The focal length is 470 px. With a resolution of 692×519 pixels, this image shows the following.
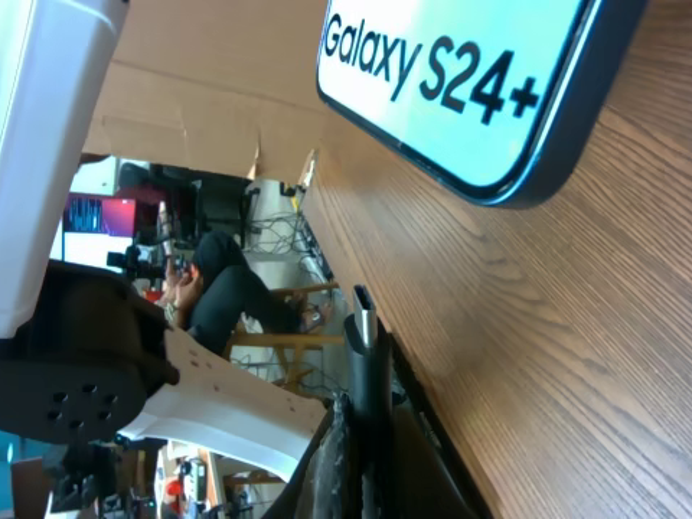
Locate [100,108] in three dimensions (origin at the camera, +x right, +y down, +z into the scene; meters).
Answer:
(-0.370, -0.228, 0.735)

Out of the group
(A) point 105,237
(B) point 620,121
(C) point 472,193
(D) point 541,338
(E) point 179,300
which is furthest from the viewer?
(A) point 105,237

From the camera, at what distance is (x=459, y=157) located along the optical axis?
0.195ft

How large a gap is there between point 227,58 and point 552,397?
2.213 ft

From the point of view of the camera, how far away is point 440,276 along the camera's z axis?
54.0cm

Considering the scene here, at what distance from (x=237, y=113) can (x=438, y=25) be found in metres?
0.795

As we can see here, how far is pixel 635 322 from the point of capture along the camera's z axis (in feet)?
1.084

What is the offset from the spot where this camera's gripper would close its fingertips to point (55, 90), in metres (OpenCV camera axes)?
(-0.118, -0.099, 0.092)

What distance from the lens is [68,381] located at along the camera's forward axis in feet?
0.826

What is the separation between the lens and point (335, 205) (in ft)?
2.629

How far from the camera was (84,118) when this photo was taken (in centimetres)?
19.9

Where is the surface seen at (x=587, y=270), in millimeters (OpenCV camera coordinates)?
(199, 9, 368)

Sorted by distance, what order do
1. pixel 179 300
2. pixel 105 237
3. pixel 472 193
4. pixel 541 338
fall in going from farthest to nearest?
pixel 105 237 → pixel 179 300 → pixel 541 338 → pixel 472 193

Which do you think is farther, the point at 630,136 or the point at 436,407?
the point at 436,407

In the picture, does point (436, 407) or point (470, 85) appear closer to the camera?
point (470, 85)

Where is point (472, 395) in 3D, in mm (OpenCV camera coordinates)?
(133, 143, 482)

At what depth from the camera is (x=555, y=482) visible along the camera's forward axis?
0.384 m

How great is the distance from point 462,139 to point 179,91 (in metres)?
0.791

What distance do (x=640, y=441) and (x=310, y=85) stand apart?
71.6 centimetres

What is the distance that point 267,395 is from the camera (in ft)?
1.240

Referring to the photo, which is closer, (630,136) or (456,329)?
(630,136)

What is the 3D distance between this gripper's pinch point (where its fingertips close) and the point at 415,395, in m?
0.493

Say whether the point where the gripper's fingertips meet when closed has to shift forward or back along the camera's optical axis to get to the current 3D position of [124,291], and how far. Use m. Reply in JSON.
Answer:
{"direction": "forward", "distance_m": 0.212}

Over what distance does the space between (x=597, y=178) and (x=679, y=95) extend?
0.261 ft

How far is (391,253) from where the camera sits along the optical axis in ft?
2.088

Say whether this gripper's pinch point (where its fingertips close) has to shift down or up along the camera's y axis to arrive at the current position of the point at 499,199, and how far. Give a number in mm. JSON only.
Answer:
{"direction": "up", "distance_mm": 41}

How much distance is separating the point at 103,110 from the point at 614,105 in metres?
0.703
